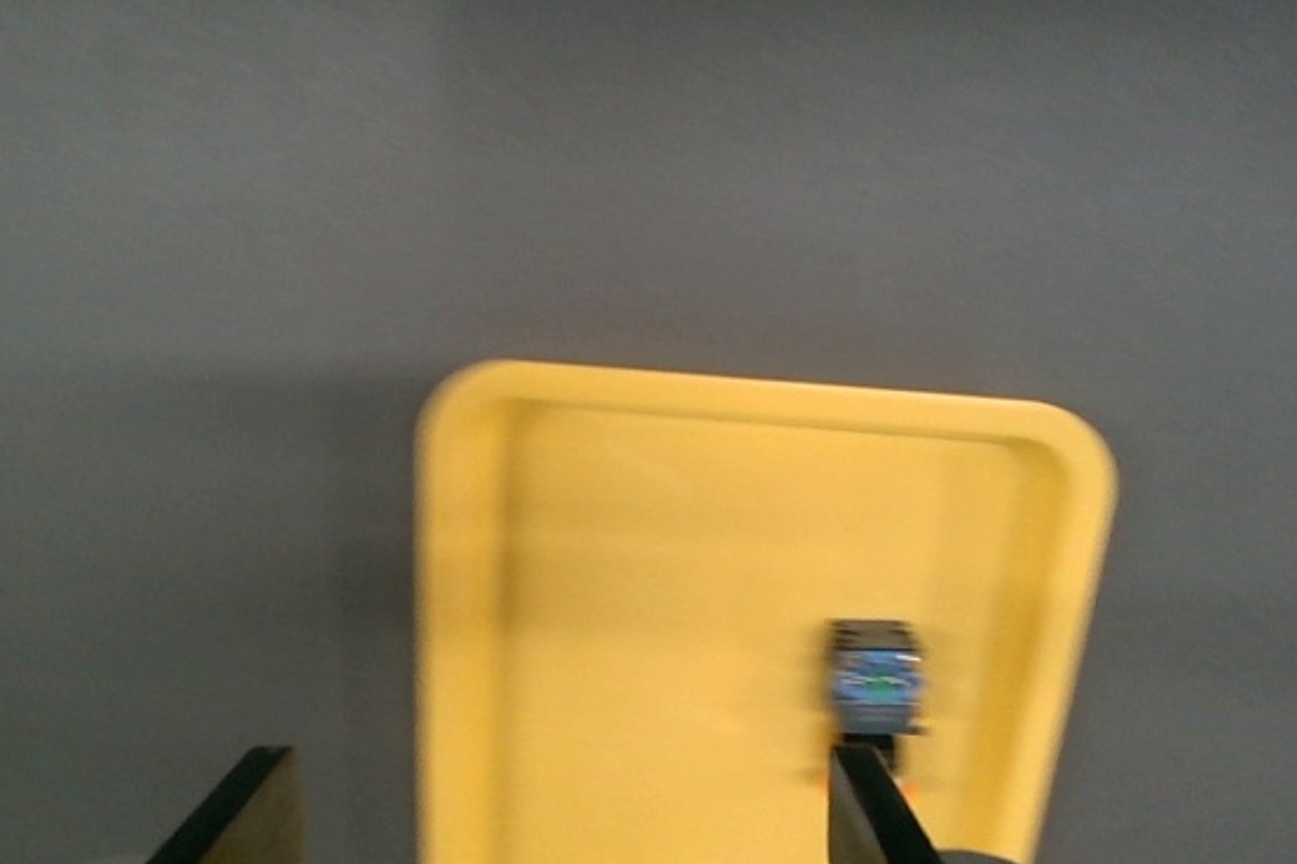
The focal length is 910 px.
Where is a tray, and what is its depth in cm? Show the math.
Position in the image: (553, 598)
Edges: (417, 689), (1073, 689)
Apparent size = 1073 - 417 = 656 px
Actual size ≈ 27.2 cm
Distance from the camera = focal length × actual size / apparent size = 910 × 27.2 / 656 = 37.7 cm
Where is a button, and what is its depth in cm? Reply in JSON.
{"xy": [876, 680], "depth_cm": 36.3}
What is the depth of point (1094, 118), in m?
0.329
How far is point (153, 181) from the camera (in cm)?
36.3
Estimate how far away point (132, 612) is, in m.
0.418
